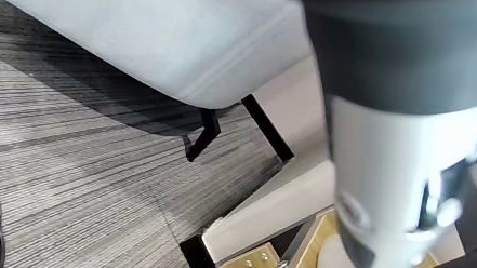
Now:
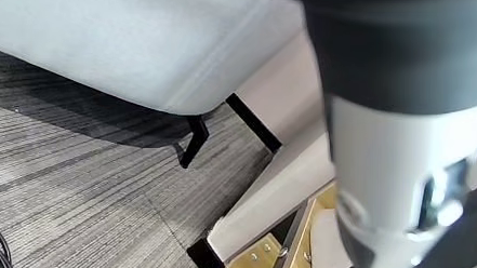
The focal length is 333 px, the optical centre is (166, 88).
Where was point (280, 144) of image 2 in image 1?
[292, 155]
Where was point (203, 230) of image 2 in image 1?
[200, 227]
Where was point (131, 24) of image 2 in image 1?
[158, 1]
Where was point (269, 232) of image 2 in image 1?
[269, 242]
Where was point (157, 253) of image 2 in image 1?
[148, 241]
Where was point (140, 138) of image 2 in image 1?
[149, 124]
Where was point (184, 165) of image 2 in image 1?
[190, 159]
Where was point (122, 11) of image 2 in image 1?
out of view
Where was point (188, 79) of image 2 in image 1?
[209, 69]
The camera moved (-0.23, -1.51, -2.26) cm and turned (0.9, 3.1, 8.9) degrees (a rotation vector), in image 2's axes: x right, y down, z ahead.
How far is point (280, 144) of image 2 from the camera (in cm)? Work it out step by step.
Match in image 1: (292, 155)
Lens distortion: small
With the camera's turn undone = (292, 155) rotated by (-0.9, -3.1, -8.9) degrees = (281, 140)
Parallax in y = 140 - 144 = -4 px, too small to triangulate
Depth by eye: about 114.4 cm
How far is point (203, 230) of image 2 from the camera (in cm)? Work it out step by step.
Match in image 1: (200, 227)
Lens distortion: small
With the camera's turn undone = (200, 227) rotated by (-0.9, -3.1, -8.9) degrees = (204, 227)
Parallax in y = 227 - 230 = -3 px, too small to triangulate
Depth by eye: about 69.9 cm
